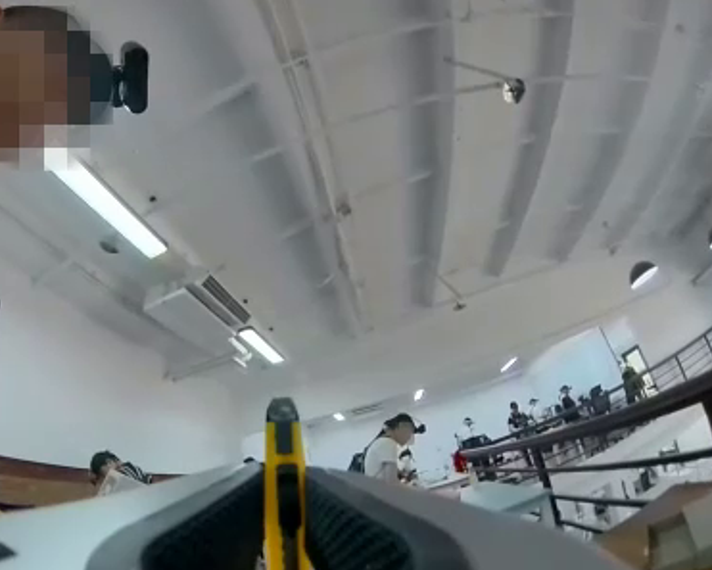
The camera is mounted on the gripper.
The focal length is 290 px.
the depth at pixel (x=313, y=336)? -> Along the camera's viewing axis, pixel (x=313, y=336) is 5049mm out.
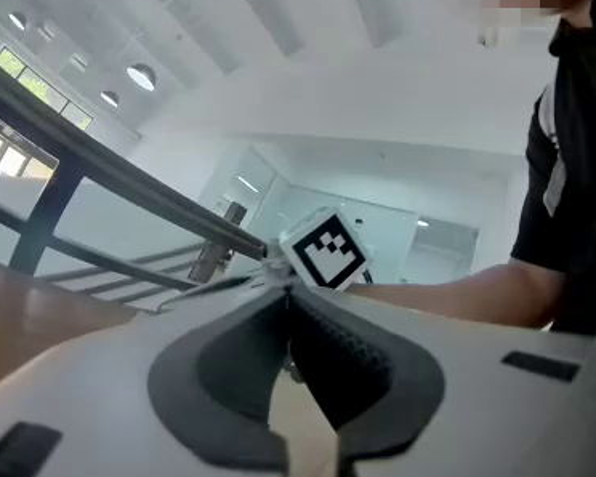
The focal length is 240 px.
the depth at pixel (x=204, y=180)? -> Along the camera's viewing axis, pixel (x=204, y=180) is 3385mm out.
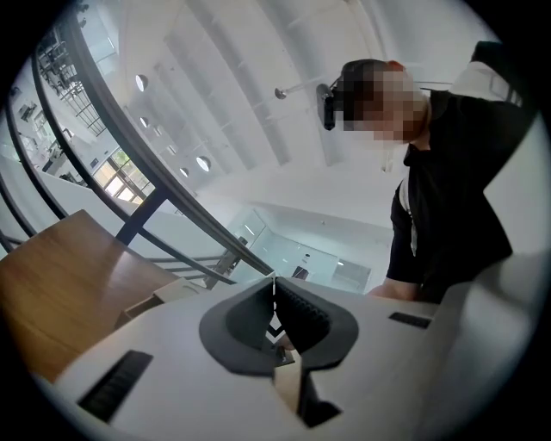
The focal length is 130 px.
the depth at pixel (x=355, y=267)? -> Along the camera's viewing axis, pixel (x=355, y=267) is 3153mm out.
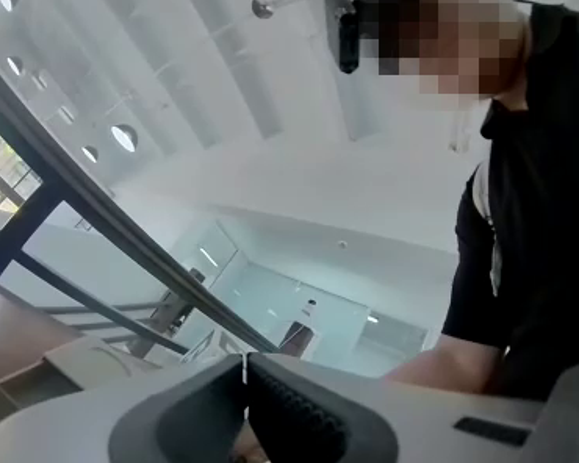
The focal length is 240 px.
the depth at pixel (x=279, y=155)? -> Along the camera's viewing axis, pixel (x=279, y=155) is 3348mm out.
